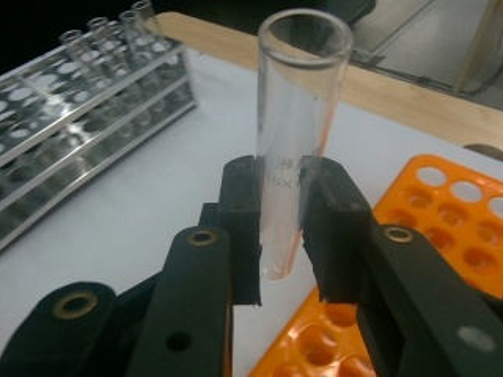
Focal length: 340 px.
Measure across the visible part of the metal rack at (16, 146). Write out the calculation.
Real size ~ 11.7 cm
Edges: (6, 77), (84, 181)
Apparent size = sqrt((84 - 6)**2 + (181 - 77)**2) = 130 px
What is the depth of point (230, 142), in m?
0.334
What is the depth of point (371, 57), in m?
1.694
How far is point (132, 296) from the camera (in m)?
0.067
